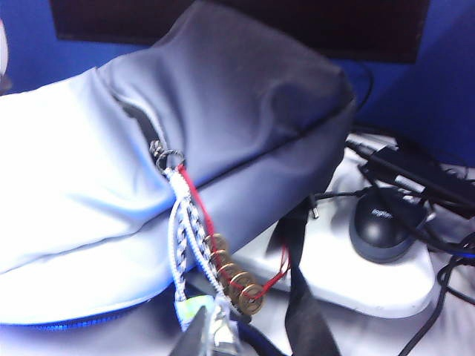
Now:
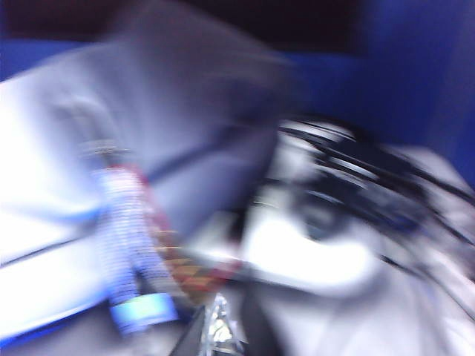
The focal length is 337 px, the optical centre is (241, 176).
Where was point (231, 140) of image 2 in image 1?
[286, 147]
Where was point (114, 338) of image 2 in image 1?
[158, 334]
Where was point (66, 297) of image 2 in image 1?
[119, 289]
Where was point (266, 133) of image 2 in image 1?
[325, 142]
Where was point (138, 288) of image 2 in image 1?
[187, 289]
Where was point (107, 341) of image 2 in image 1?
[151, 336]
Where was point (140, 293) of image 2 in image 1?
[188, 293]
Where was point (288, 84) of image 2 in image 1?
[349, 93]
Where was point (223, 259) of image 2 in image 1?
[270, 267]
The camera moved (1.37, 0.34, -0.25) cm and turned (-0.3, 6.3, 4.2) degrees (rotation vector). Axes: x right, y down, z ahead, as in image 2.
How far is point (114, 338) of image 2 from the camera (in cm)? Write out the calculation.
Same point in image 1: (158, 334)
Lens distortion: small
Corrected for the turn = (158, 334) rotated by (0.3, -6.3, -4.2) degrees = (130, 344)
Shift in x = 130 - 114 = 16 px
Pixels from centre = 130 - 241 = -111 px
Depth = (focal length × move right - pixels from centre × move ahead) / shift = (337 × 1.37 - (-111) × (-0.25)) / 16 = (461.69 - 27.75) / 16 = 433.94 / 16 = 27.1 cm
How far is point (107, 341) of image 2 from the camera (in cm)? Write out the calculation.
Same point in image 1: (151, 336)
Lens distortion: small
Corrected for the turn = (151, 336) rotated by (0.3, -6.3, -4.2) degrees = (123, 347)
Shift in x = 123 - 107 = 16 px
Pixels from centre = 123 - 241 = -118 px
Depth = (focal length × move right - pixels from centre × move ahead) / shift = (337 × 1.37 - (-118) × (-0.25)) / 16 = (461.69 - 29.5) / 16 = 432.19 / 16 = 27.0 cm
